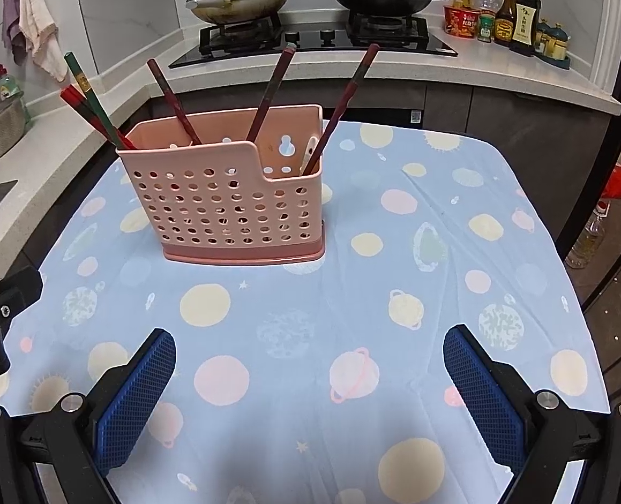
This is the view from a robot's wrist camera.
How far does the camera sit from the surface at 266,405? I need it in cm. I'd say 24.5 cm.
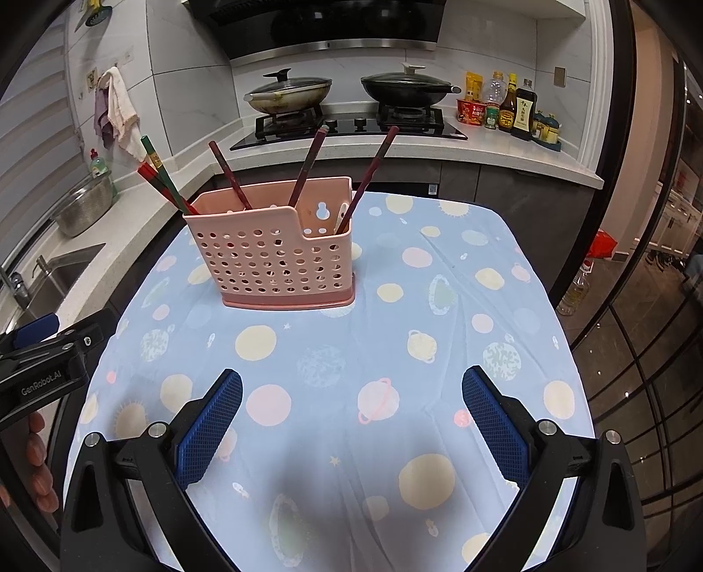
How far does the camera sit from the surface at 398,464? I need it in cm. I'd say 20.9 cm.
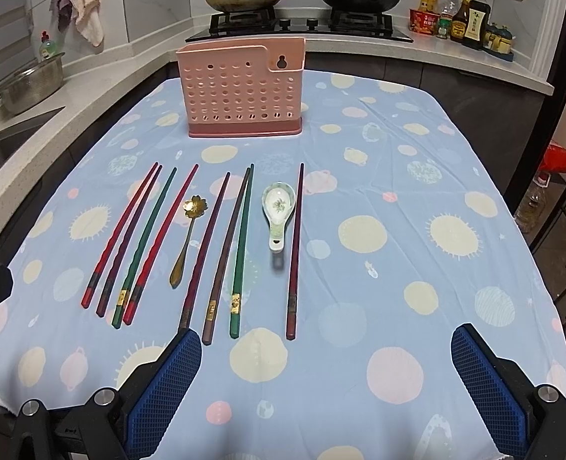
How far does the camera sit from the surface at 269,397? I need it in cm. I'd say 20.1 cm.
